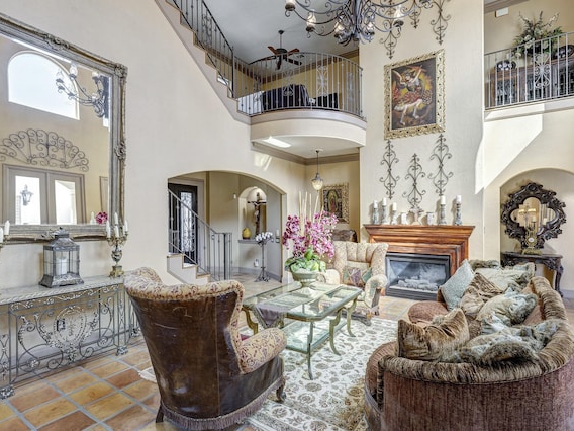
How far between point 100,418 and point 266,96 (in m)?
5.24

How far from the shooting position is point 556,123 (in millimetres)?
4671

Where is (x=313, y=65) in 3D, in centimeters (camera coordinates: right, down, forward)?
(70, -390, 795)

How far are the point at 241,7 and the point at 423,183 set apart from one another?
4.79 m

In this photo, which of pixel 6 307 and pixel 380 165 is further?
pixel 380 165

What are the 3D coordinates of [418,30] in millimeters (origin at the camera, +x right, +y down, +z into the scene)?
(2375, -3324, 5522)

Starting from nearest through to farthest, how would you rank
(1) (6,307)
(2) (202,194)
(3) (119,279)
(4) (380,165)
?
(1) (6,307), (3) (119,279), (4) (380,165), (2) (202,194)

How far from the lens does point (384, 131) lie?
5.87 metres

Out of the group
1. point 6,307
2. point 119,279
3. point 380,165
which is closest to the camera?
point 6,307

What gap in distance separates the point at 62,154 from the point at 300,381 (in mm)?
3186

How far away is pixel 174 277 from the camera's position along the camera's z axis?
4170 mm

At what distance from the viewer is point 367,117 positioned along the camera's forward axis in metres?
6.04

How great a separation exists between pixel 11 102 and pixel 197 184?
5097 mm

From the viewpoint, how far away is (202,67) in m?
4.55

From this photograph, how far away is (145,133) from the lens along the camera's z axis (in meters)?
3.81

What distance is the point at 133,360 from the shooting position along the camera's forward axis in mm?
3137

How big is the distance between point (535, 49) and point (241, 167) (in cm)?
555

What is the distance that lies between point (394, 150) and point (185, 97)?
12.4ft

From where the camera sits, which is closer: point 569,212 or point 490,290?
point 490,290

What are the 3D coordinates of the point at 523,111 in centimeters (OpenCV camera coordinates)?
(375, -164, 487)

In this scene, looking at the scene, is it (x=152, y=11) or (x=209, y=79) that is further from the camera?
(x=209, y=79)

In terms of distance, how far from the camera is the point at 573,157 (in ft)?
15.0

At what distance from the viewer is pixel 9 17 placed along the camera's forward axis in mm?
2721
